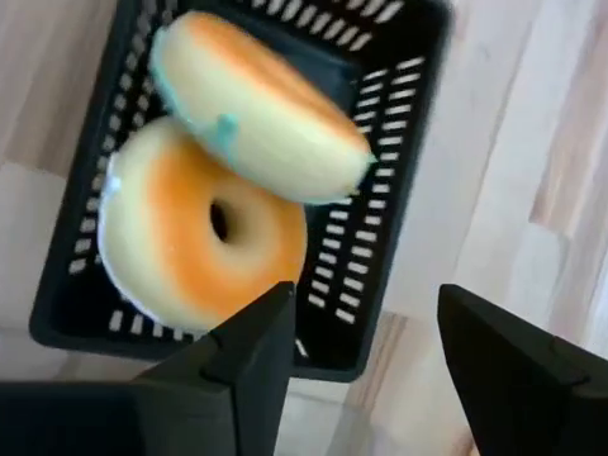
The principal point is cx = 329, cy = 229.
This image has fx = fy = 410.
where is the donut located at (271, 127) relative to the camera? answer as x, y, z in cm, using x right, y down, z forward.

(-1.6, -2.9, 11.6)

